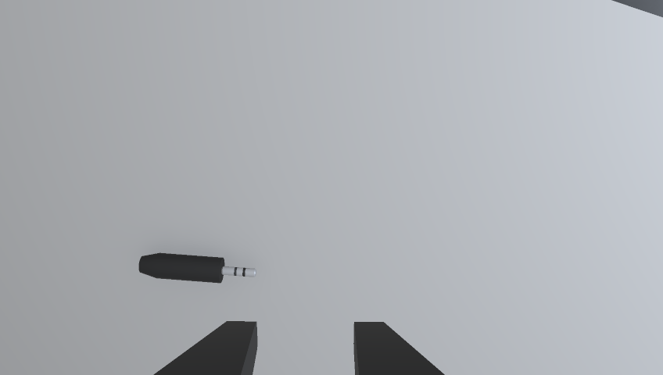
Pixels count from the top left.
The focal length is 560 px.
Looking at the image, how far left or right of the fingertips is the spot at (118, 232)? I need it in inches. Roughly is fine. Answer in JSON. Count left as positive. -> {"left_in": 3}
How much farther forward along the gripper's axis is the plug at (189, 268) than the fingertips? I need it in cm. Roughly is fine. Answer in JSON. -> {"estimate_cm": 11}
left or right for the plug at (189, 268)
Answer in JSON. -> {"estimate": "left"}
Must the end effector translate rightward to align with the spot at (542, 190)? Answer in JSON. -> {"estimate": true}
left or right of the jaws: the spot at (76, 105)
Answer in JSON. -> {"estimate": "left"}
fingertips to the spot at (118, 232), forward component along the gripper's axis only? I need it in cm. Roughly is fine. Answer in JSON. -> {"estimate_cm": 12}
